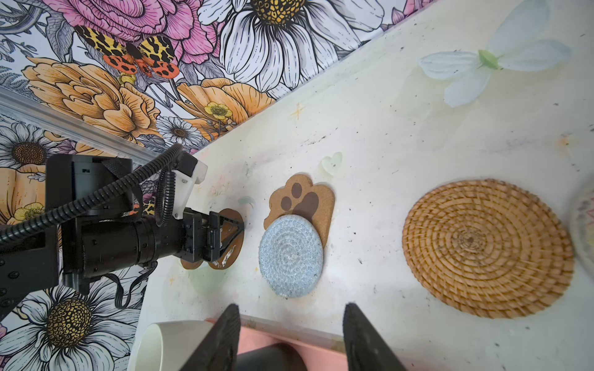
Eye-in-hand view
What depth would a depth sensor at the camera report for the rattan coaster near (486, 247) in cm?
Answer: 17.4 centimeters
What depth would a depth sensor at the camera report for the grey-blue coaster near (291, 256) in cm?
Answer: 28.4 centimeters
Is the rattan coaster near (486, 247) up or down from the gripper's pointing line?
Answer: down
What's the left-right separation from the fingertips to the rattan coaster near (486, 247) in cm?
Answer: 16.6 centimeters right
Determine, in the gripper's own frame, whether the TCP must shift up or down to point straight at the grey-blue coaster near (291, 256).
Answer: down
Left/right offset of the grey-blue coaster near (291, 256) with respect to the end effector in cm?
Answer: 0.3 centimeters right
